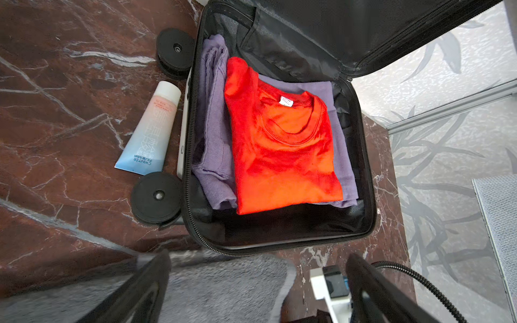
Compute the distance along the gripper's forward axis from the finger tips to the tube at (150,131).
7.1 in
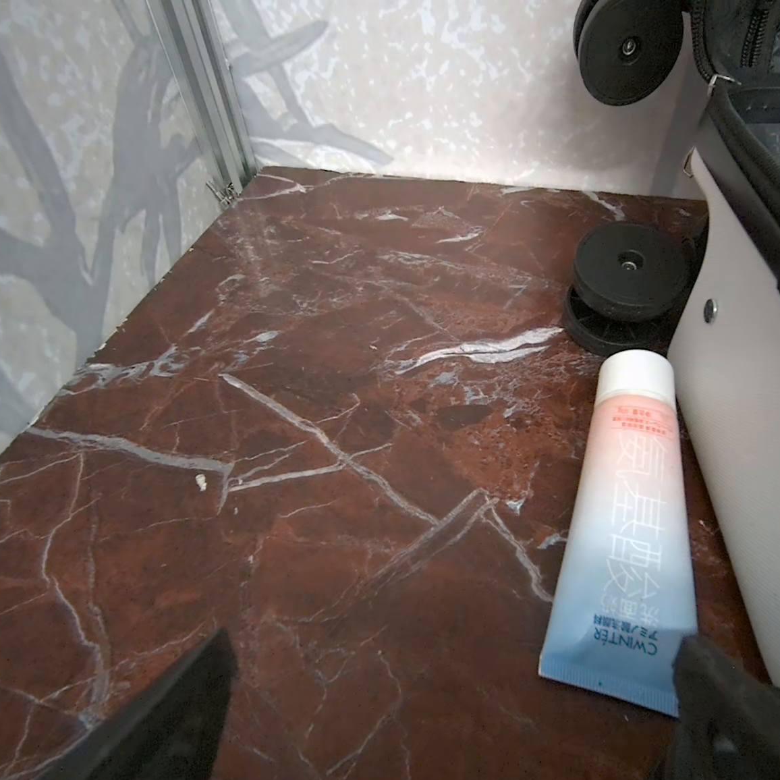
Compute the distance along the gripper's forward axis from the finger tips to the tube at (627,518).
2.8 in
